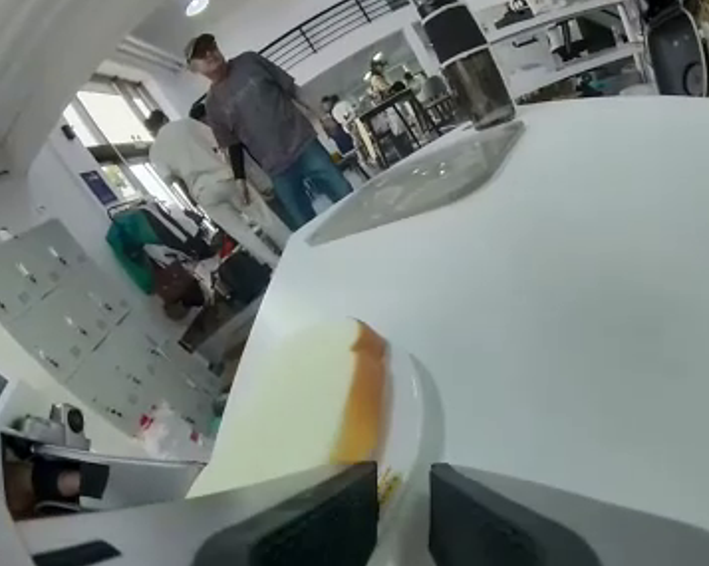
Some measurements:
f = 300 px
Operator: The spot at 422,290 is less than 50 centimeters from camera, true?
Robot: Yes.
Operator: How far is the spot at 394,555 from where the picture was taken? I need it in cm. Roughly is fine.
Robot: 8 centimeters.
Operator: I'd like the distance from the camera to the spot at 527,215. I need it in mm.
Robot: 206 millimeters.
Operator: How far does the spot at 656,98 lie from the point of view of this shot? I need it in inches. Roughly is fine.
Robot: 9 inches.
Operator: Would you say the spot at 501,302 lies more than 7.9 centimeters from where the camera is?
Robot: Yes.
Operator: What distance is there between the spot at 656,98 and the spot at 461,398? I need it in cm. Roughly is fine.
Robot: 45 centimeters.
